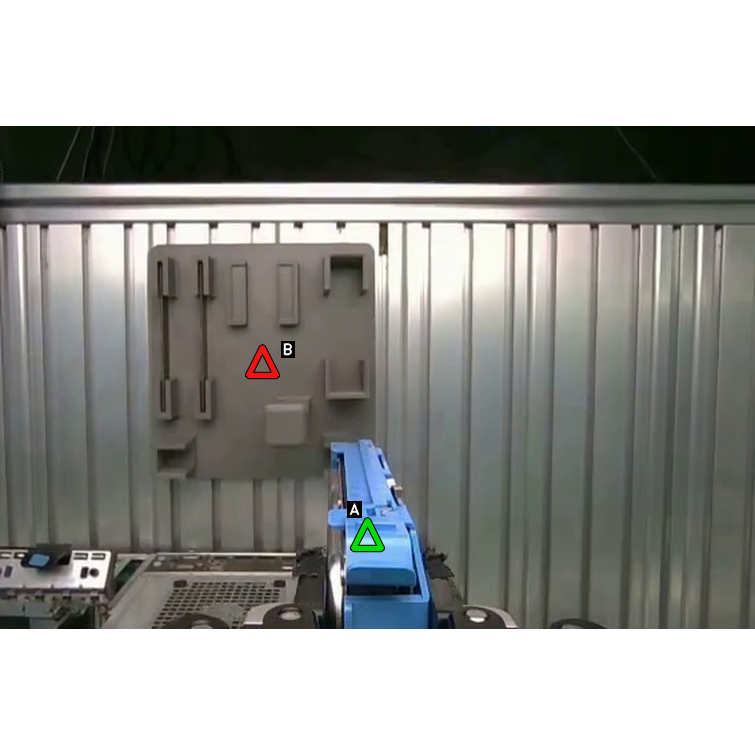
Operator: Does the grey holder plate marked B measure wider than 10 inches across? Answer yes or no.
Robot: No
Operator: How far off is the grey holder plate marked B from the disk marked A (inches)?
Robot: 14.2 inches
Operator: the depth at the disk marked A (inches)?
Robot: 5.5 inches
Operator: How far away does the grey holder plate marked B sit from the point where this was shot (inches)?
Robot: 19.2 inches
